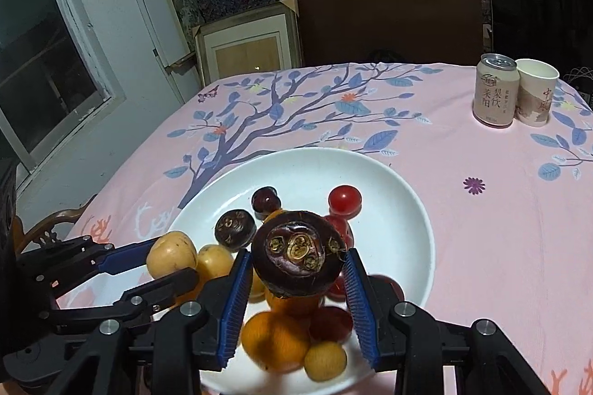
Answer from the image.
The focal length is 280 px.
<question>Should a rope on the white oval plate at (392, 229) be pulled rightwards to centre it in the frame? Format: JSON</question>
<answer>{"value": "no"}</answer>
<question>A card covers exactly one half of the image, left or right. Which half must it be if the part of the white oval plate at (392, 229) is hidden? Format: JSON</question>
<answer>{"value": "right"}</answer>
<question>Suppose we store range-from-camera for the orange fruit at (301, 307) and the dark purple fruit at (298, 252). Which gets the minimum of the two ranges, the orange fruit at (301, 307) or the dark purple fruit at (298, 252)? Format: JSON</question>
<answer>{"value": "the dark purple fruit"}</answer>
